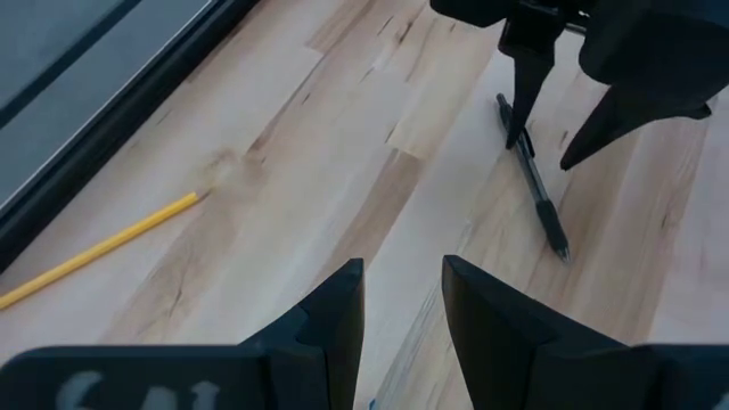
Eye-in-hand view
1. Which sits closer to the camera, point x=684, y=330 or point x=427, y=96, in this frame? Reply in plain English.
It's point x=684, y=330.
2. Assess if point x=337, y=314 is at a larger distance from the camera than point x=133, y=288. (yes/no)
No.
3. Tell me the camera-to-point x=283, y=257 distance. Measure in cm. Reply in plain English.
Maybe 26 centimeters.
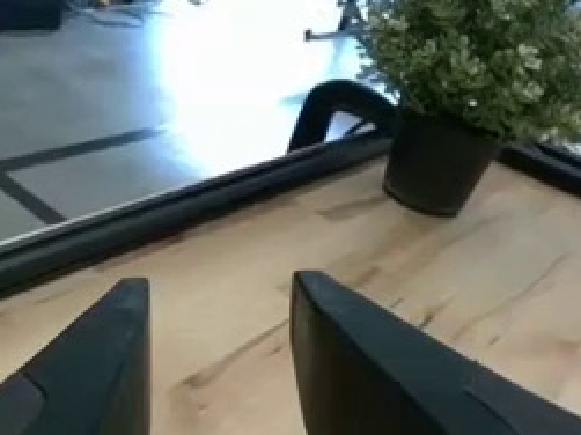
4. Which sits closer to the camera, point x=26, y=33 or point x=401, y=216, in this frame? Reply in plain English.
It's point x=401, y=216.
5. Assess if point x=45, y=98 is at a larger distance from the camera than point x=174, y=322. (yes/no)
Yes.
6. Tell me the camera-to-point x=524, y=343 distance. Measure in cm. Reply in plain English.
Maybe 50 centimeters.
